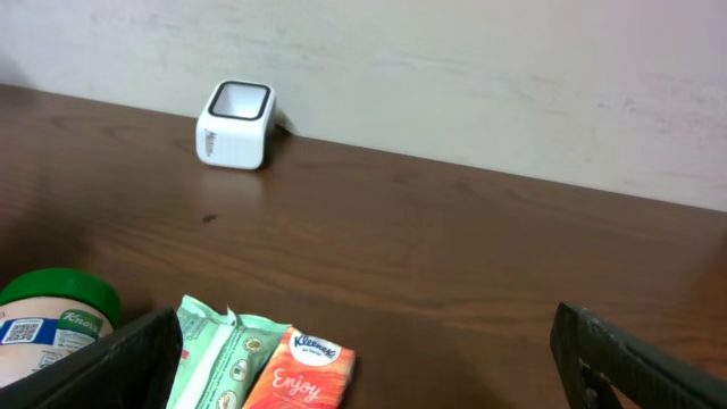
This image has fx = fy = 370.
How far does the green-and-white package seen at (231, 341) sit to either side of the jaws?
It's 0.083 meters left.

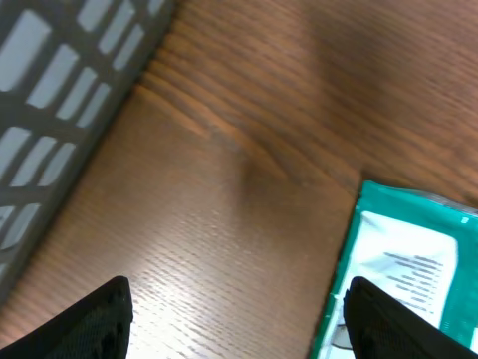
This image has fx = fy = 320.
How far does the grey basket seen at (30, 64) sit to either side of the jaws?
It's 0.072 meters left.

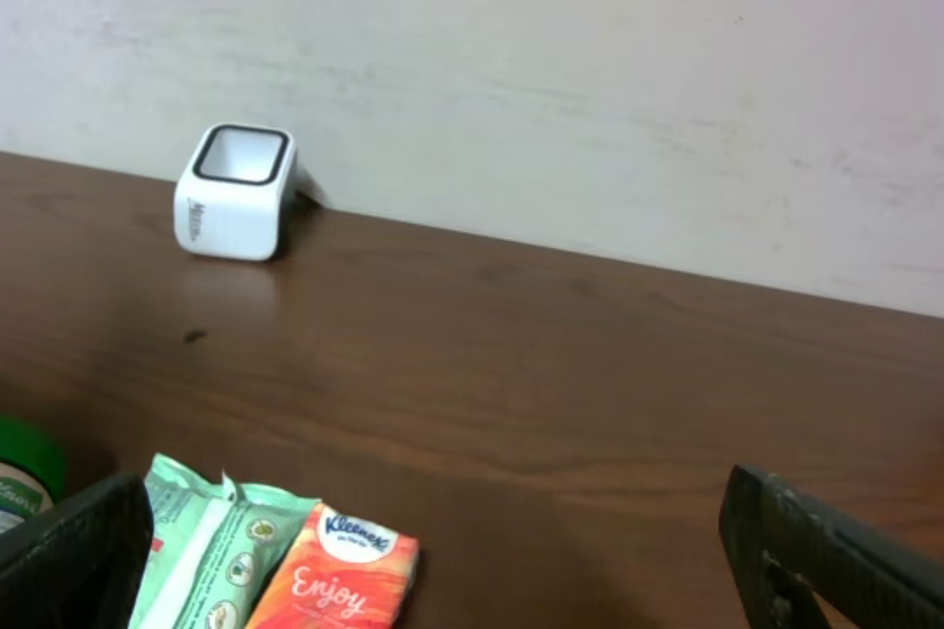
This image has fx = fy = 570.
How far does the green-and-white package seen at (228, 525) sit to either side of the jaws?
It's 0.083 meters left.

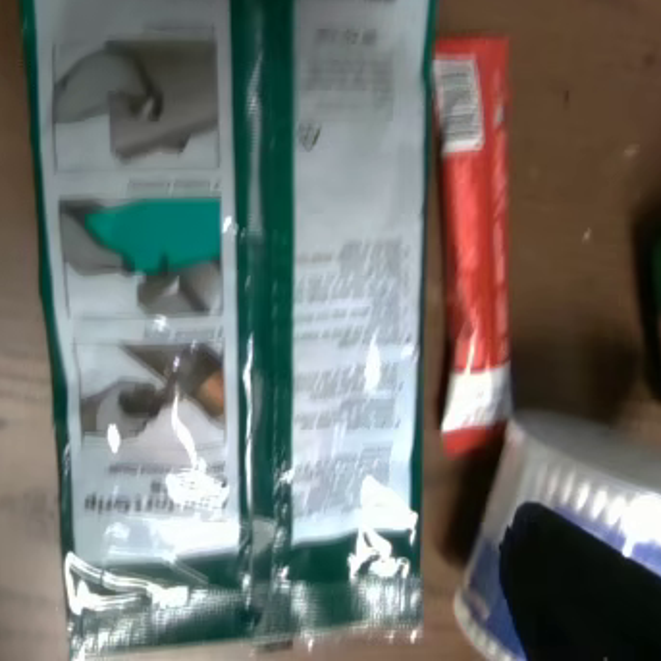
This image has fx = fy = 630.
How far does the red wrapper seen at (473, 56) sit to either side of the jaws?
It's 0.083 meters right.

